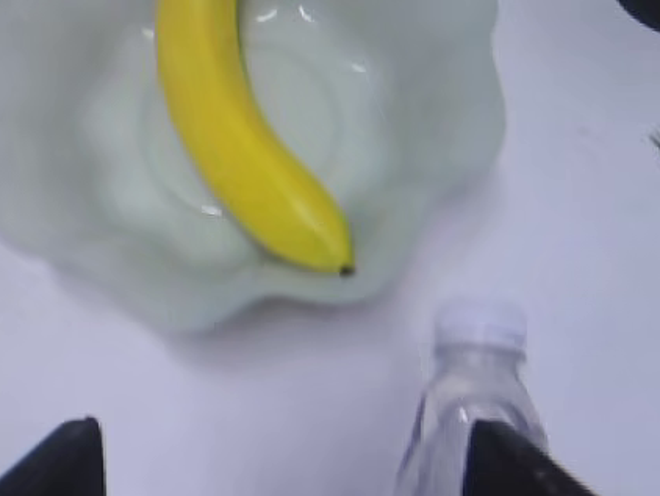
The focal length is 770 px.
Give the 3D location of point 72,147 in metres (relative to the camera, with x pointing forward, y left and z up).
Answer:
(0.313, 0.107, 0.042)

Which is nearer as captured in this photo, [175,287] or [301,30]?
[175,287]

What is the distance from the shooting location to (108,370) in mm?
296

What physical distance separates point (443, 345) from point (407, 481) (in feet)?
0.16

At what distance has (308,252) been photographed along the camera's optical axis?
270 millimetres

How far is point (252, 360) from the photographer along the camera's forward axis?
0.30m

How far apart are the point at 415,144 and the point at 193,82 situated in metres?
0.09

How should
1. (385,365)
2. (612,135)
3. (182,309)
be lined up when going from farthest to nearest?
(612,135), (385,365), (182,309)

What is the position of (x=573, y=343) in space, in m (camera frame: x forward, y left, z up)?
(0.308, -0.094, -0.037)

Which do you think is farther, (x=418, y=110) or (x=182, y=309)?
(x=418, y=110)

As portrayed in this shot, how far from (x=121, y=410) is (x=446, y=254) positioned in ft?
0.47

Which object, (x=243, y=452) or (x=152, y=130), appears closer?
(x=243, y=452)

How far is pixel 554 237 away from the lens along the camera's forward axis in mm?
324

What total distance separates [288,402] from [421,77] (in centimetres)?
14.1

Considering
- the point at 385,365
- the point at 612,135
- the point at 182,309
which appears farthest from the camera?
the point at 612,135

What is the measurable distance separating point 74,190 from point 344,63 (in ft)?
0.42

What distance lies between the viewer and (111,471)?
0.28m

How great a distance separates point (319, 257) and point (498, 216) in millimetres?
94

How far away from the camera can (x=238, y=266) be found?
298mm

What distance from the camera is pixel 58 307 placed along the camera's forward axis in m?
0.30

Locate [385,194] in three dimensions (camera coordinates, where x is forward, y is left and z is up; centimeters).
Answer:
(30.1, -2.1, 2.1)

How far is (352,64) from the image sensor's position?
34.2 cm

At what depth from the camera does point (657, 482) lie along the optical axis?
0.29 metres
